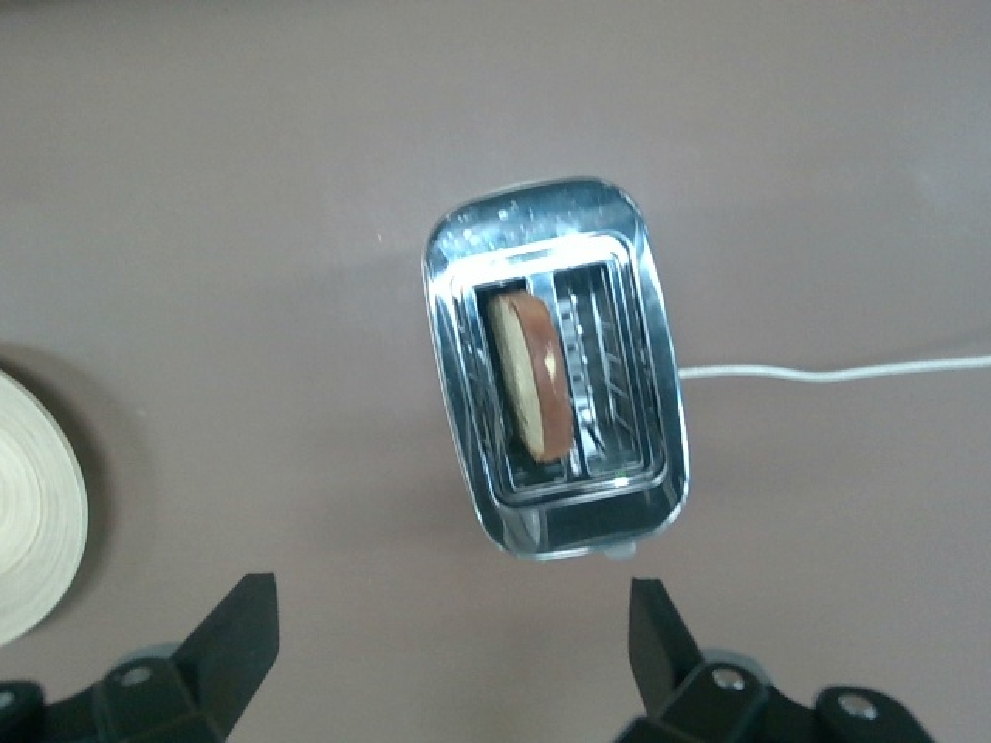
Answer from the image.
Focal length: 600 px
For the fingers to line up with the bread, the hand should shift 3 centimeters right.
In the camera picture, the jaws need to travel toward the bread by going up.
